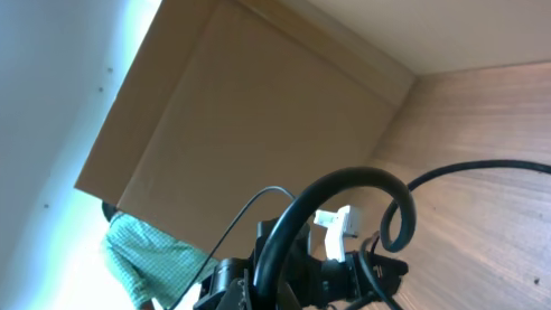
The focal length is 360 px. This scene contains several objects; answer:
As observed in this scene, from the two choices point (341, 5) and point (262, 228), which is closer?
point (262, 228)

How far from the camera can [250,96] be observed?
1060mm

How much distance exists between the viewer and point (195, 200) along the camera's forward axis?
1091mm

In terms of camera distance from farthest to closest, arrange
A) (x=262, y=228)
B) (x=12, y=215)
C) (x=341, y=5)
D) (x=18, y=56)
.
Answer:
1. (x=12, y=215)
2. (x=18, y=56)
3. (x=341, y=5)
4. (x=262, y=228)

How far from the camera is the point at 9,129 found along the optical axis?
2.199 m

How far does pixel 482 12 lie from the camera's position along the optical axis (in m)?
0.656

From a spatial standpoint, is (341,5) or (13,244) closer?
(341,5)

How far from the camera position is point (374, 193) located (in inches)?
39.48

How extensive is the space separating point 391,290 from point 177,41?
32.76 inches

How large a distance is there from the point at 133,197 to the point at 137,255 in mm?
438

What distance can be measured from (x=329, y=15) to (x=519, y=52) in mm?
487

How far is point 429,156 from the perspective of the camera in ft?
2.832

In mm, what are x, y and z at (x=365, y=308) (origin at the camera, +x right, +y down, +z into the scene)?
(198, 339, 799)

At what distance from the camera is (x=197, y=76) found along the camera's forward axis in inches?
40.62

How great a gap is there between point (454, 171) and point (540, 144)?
0.174 metres

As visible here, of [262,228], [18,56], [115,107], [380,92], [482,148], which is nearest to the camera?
[262,228]

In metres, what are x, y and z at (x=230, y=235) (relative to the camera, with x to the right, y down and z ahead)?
(-0.143, 0.252, 1.125)

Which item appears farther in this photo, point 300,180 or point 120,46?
point 120,46

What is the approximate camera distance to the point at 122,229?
1420 mm

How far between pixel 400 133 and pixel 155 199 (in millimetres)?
742

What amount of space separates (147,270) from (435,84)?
120.0cm

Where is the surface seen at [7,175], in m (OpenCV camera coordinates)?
(-1.732, 0.130, 2.255)

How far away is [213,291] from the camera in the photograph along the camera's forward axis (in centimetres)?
45.6
